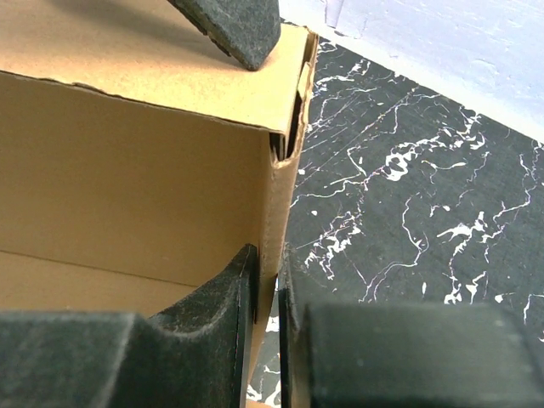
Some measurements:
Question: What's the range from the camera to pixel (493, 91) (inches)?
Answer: 17.7 inches.

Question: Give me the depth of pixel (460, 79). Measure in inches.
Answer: It's 18.4 inches away.

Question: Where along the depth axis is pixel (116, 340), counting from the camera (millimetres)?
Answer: I'd estimate 35 millimetres.

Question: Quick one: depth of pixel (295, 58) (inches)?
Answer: It's about 3.9 inches away.

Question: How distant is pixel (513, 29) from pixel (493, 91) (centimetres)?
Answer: I'd say 7.2 centimetres.

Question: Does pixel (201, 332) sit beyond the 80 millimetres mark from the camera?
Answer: no

